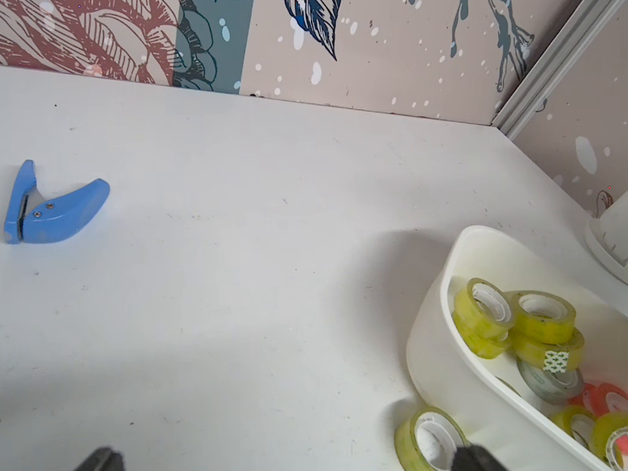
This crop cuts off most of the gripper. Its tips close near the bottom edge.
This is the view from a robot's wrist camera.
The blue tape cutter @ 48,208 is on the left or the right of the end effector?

left

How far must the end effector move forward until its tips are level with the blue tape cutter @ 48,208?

about 16 centimetres

